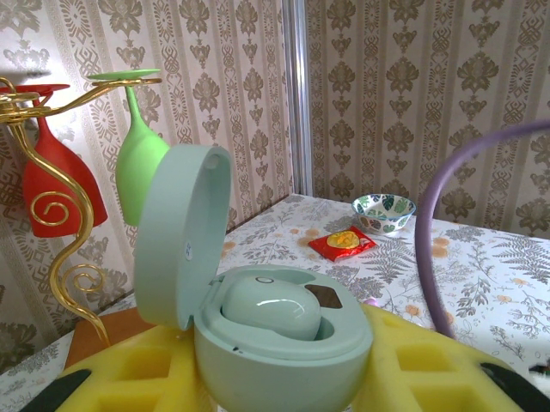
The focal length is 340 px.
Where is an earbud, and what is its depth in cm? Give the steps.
Location: (281, 306)
Edge pixels: (226, 292), (320, 318)
Apparent span = sqrt((320 - 226)^2 + (318 - 292)^2) = 98 px
Real span ≈ 2.1 cm
Depth = focal length * real span / apparent span = 340 * 2.1 / 98 = 7.3 cm
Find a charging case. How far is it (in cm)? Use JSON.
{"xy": [254, 369], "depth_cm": 5.7}
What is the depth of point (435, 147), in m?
0.721
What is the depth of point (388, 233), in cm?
66.9
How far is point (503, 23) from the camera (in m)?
0.584
